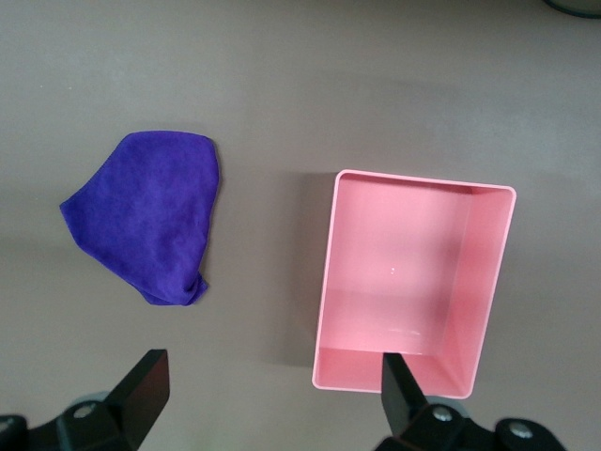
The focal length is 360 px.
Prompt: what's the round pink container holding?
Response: nothing, and it's rectangular, not round

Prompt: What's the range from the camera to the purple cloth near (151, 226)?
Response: roughly 57.1 cm

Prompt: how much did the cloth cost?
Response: can't tell from a photo

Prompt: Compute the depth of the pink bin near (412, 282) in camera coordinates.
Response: roughly 59.9 cm

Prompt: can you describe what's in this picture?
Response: a folded or bunched purple-blue cloth and an empty pink rectangular bin sit on a plain grey surface, with black gripper fingers at the bottom edge.

